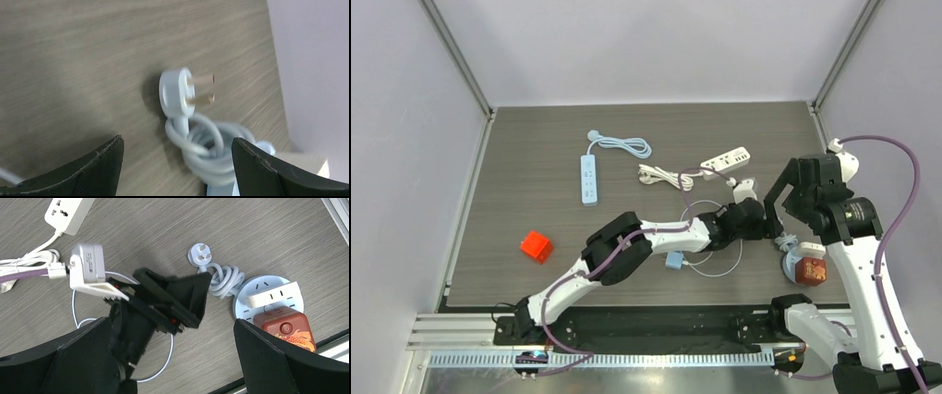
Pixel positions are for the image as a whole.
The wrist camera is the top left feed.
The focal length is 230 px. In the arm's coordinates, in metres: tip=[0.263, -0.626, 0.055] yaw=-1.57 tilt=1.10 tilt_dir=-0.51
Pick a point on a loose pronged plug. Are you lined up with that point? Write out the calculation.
Loose pronged plug: pixel (182, 90)
Where the gripper would land, going straight down: (150, 139)
Offset right in the picture ~ 0.008 m
Offset up in the picture ~ 0.035 m
Picture right, in the arm's axes = (cos(yaw), sin(yaw)) = (cos(-1.57), sin(-1.57)) = (0.001, -1.000)
Picture up, in the arm's axes = (-sin(yaw), cos(yaw)) = (1.000, 0.001)
Move = offset right * picture right + offset up * picture up = 0.008 * (0.001, -1.000) + 0.035 * (1.000, 0.001) = (0.035, -0.008) m
New position = tip + move = (0.263, -0.626) + (0.035, -0.008) = (0.298, -0.634) m
Length of the move = sqrt(0.035**2 + (-0.008)**2) = 0.036 m
Lined up (within 0.02 m)? 0.036 >= 0.02, so no
